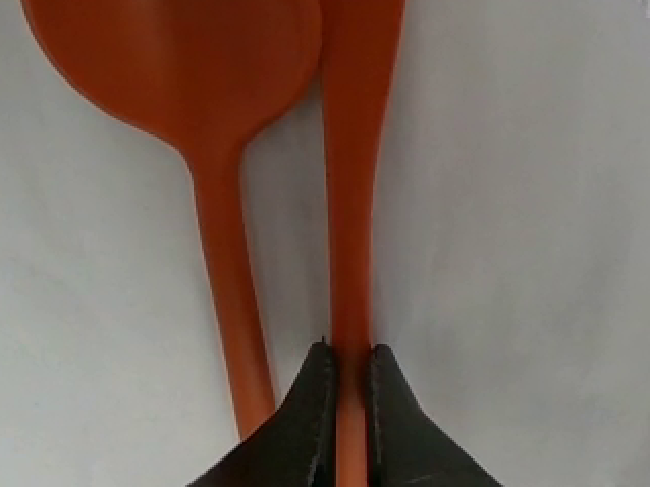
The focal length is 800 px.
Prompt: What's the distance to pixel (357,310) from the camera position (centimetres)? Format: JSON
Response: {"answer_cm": 14.5}

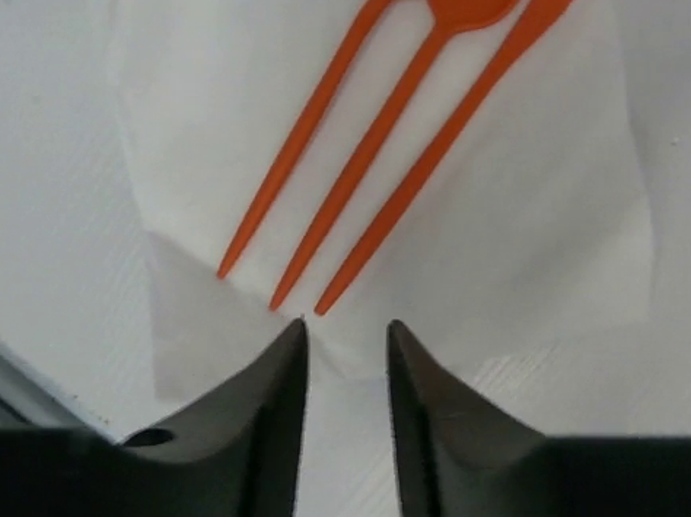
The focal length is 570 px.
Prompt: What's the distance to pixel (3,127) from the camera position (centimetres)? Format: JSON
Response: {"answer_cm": 26.0}

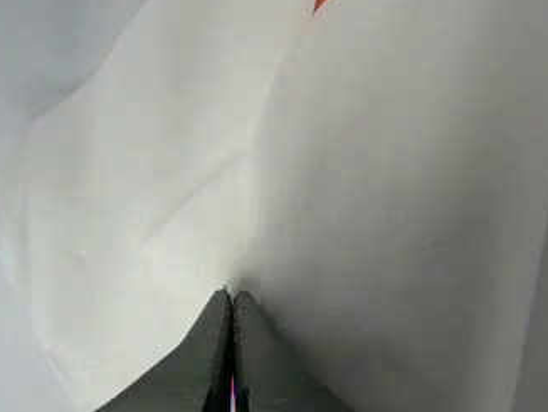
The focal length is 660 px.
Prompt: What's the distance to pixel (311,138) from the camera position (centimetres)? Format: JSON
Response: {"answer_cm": 13.6}

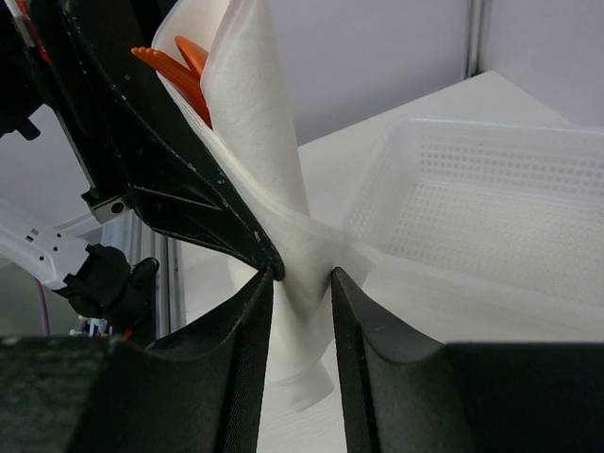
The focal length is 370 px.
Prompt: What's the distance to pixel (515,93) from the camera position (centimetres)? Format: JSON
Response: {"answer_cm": 67.4}

